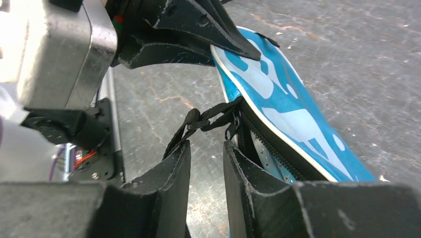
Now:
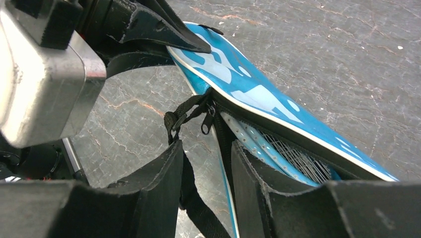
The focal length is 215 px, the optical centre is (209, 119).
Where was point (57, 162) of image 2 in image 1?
[104, 139]
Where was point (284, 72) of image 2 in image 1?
[337, 95]
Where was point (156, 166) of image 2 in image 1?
on the gripper
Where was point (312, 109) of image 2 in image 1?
[361, 142]
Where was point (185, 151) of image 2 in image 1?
[213, 156]
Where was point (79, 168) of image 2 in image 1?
[119, 148]
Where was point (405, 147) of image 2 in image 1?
out of view
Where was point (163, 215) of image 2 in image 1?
on the gripper
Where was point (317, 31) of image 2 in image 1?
[392, 54]
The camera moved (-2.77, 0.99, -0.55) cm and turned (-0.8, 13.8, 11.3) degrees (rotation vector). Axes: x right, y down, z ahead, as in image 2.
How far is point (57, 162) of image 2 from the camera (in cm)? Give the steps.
Match in image 1: (104, 139)
Lens distortion: small
Corrected for the turn = (104, 139) rotated by (0.8, -13.8, -11.3) degrees = (38, 168)
Parallax in x = 38 - 57 = -19 px
Pixels from centre = 38 - 209 = -171 px
Depth = (focal length × move right - pixels from centre × move ahead) / parallax = (215 × (-2.77) - (-171) × (-0.55)) / (-19) = (-595.55 - 94.05) / (-19) = -689.6 / (-19) = 36.3 cm
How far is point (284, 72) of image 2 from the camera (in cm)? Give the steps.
Match in image 1: (337, 95)
Lens distortion: small
Corrected for the turn = (337, 95) rotated by (0.8, -13.8, -11.3) degrees = (269, 77)
Parallax in x = 269 - 284 = -15 px
Pixels from centre = 269 - 209 = 60 px
Depth = (focal length × move right - pixels from centre × move ahead) / parallax = (215 × (-2.77) - 60 × (-0.55)) / (-15) = (-595.55 - (-33)) / (-15) = -562.55 / (-15) = 37.5 cm
